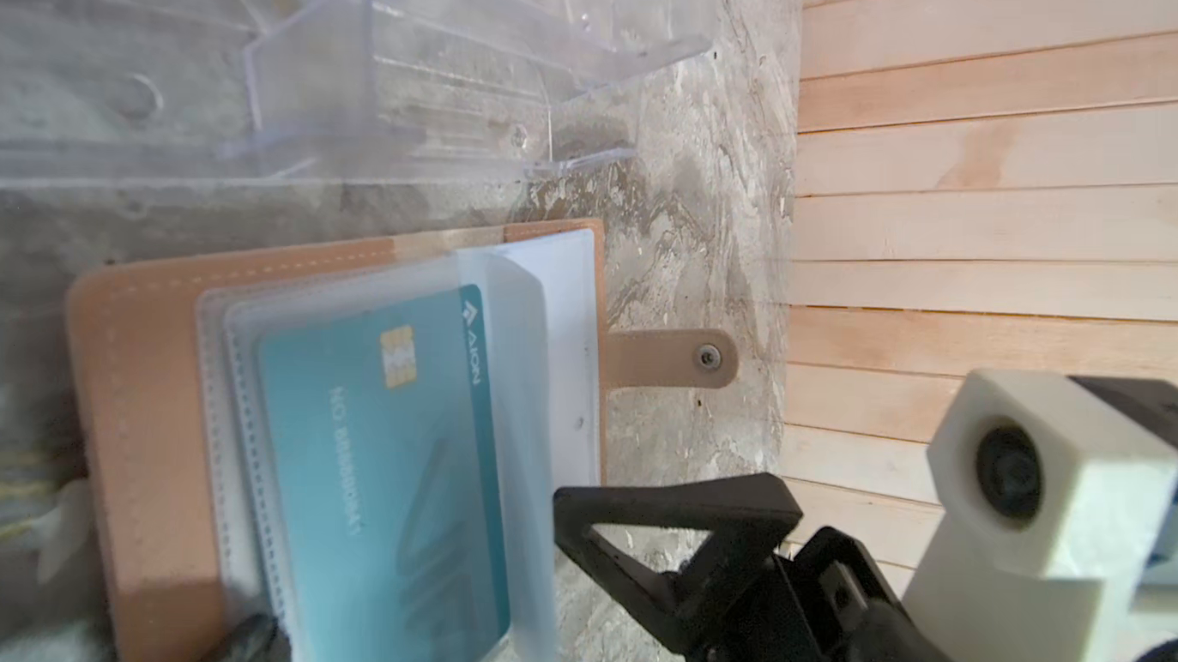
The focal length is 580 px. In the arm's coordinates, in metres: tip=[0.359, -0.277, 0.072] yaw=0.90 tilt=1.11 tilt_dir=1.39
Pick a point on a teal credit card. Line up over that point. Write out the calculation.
Teal credit card: at (382, 493)
Going straight down, the gripper lands at: (390, 573)
Gap right in the picture ≈ -0.002 m
Gap up in the picture ≈ 0.016 m
Picture right, in the arm's axes = (cos(yaw), sin(yaw)) = (cos(0.90), sin(0.90)) = (0.622, 0.783)
Picture up, in the arm's axes = (-sin(yaw), cos(yaw)) = (-0.783, 0.622)
Move = gap right × picture right + gap up × picture up = -0.002 × (0.622, 0.783) + 0.016 × (-0.783, 0.622) = (-0.014, 0.008) m
Target = tip + move = (0.359, -0.277) + (-0.014, 0.008) = (0.345, -0.269) m
Length of the move = √((-0.014)² + 0.008²) = 0.016 m
Lined up already (within 0.02 m)? 0.016 < 0.02, so yes
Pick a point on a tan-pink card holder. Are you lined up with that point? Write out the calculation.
Tan-pink card holder: at (150, 403)
Going straight down, the gripper lands at: (390, 573)
Gap right in the picture ≈ -0.040 m
Gap up in the picture ≈ 0.040 m
Picture right, in the arm's axes = (cos(yaw), sin(yaw)) = (cos(0.90), sin(0.90)) = (0.622, 0.783)
Picture up, in the arm's axes = (-sin(yaw), cos(yaw)) = (-0.783, 0.622)
Move = gap right × picture right + gap up × picture up = -0.040 × (0.622, 0.783) + 0.040 × (-0.783, 0.622) = (-0.056, -0.006) m
Target = tip + move = (0.359, -0.277) + (-0.056, -0.006) = (0.303, -0.283) m
Length of the move = √((-0.056)² + (-0.006)²) = 0.056 m
Lined up (within 0.02 m)? 0.056 ≥ 0.02, so no
